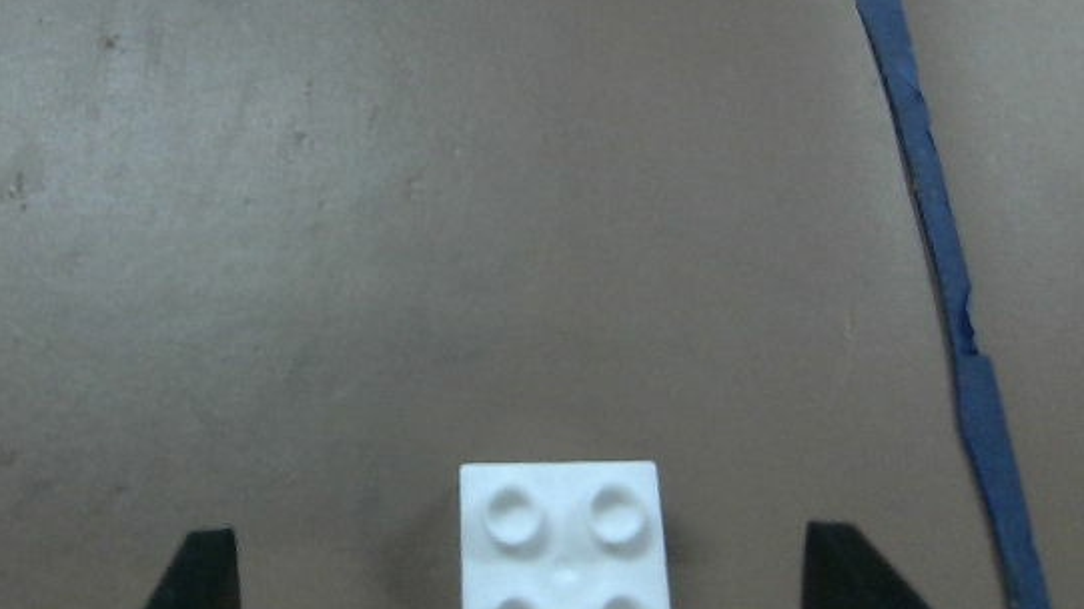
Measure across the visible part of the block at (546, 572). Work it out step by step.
True size ~ 3.1 cm
Edge pixels: (463, 575), (666, 570)
Size in pixels = sqrt((666 - 463)**2 + (575 - 570)**2) = 203 px
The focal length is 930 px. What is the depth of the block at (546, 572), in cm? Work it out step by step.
Distance = focal length * true size / size in pixels = 930 * 3.1 / 203 = 14.2 cm
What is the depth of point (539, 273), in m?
0.184
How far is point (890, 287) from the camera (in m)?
0.182
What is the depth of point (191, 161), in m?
0.195
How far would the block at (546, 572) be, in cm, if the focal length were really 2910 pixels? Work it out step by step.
Distance = focal length * true size / size in pixels = 2910 * 3.1 / 203 = 44.4 cm
